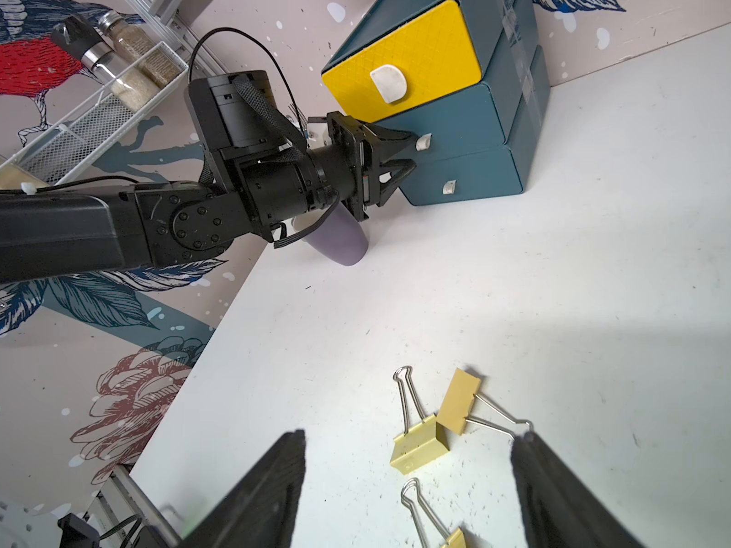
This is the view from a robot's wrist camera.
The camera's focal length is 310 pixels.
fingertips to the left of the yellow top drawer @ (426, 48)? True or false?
True
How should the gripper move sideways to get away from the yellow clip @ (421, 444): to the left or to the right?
left
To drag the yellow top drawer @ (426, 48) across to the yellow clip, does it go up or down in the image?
down
